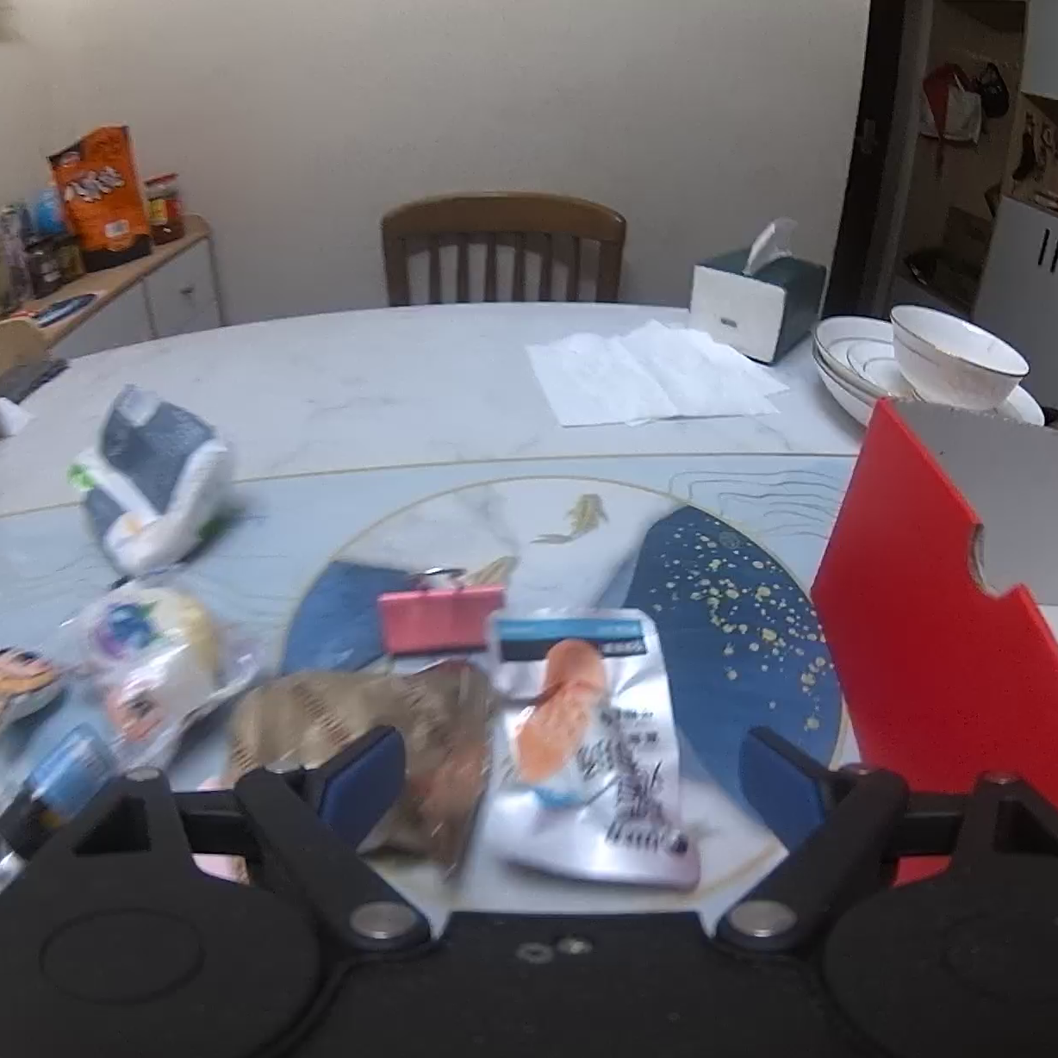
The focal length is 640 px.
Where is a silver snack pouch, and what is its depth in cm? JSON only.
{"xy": [588, 799], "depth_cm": 20.0}
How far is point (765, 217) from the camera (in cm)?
112.9
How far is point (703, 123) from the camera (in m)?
0.983
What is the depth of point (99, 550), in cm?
30.1
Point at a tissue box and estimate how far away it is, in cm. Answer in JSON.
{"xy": [764, 313], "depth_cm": 49.0}
